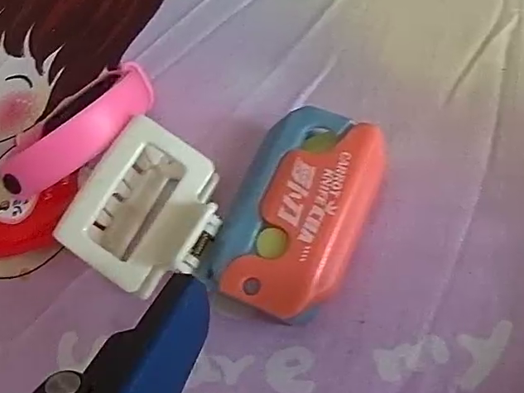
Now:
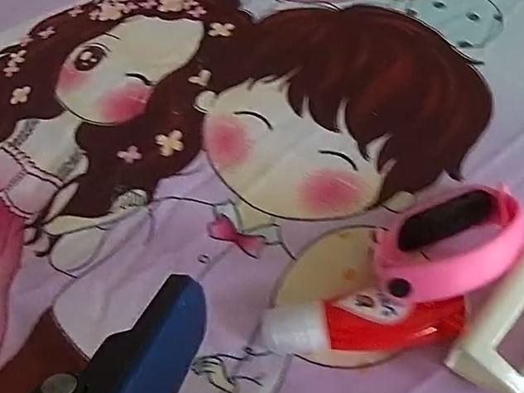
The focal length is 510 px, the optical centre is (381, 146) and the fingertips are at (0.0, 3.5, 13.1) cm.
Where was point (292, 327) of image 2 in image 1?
out of view
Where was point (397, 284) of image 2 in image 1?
[10, 180]
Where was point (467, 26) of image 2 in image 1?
out of view
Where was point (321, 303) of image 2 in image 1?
out of view
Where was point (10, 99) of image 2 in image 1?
out of view
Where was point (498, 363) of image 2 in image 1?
[92, 249]
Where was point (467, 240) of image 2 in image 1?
[67, 123]
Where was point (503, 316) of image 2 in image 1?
[97, 196]
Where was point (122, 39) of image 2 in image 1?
out of view
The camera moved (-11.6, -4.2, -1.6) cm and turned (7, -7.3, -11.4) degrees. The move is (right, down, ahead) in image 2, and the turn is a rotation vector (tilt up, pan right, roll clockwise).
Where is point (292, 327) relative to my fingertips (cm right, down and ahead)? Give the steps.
In image 1: out of view, so can't triangulate
Depth by eye ≈ 17.4 cm
Right of the camera ≈ -3.2 cm
Down from the camera ≈ 6.5 cm
From the fingertips = (right, down, depth) - fingertips = (-3.2, 6.5, 17.4) - (0.0, 3.5, 13.1) = (-3.2, 3.0, 4.3) cm
Would closing now pinch that exact spot? no
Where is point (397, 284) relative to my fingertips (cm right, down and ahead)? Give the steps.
In image 1: (10, 180)
Lens distortion: too large to triangulate
Depth by eye ≈ 17.0 cm
Right of the camera = (x - centre x) · depth / focal length = (397 - 381) · 17.0 / 510 = 0.5 cm
Down from the camera = (y - centre y) · depth / focal length = (284 - 146) · 17.0 / 510 = 4.6 cm
From the fingertips = (right, down, depth) - fingertips = (0.5, 4.6, 17.0) - (0.0, 3.5, 13.1) = (0.5, 1.1, 3.9) cm
Would closing now pinch that exact spot? no
